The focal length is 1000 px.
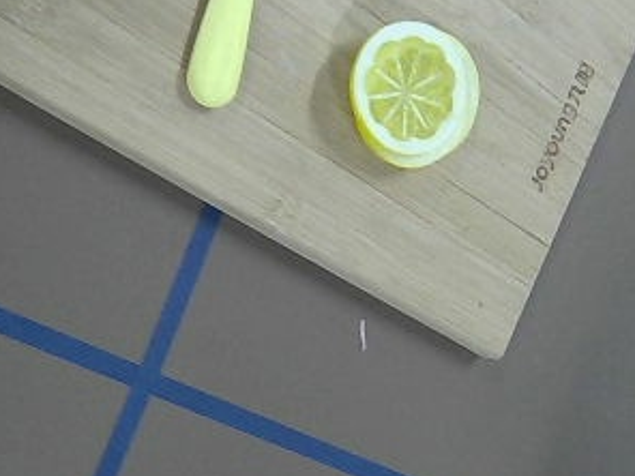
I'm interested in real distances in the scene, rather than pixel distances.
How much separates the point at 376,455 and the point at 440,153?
0.152 m

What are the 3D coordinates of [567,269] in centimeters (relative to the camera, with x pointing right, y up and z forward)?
(13.4, -1.7, 54.5)

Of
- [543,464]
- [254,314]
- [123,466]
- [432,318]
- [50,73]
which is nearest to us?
[50,73]

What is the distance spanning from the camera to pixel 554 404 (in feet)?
1.788

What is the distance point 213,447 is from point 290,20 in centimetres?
19.4

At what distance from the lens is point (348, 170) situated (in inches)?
18.11

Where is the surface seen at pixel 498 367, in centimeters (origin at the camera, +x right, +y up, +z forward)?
(9.5, -6.8, 52.6)

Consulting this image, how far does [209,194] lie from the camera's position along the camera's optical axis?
1.408 feet

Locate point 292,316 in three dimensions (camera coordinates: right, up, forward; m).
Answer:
(-0.012, -0.037, 0.467)

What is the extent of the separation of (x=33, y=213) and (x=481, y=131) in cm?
21.9

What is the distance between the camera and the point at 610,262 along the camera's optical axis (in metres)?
0.560

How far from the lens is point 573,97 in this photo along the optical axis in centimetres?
52.2

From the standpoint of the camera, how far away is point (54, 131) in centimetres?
41.1

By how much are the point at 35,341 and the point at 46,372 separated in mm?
14

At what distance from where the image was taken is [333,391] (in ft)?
1.569

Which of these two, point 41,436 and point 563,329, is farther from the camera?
point 563,329

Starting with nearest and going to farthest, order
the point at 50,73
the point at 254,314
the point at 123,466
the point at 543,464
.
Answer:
the point at 50,73 < the point at 123,466 < the point at 254,314 < the point at 543,464

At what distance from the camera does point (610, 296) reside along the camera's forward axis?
1.841 feet

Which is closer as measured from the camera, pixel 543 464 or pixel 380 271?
pixel 380 271

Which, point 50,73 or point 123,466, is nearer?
point 50,73

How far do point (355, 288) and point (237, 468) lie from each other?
103 mm

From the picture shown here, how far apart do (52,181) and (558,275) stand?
0.906 feet

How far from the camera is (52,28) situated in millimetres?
394
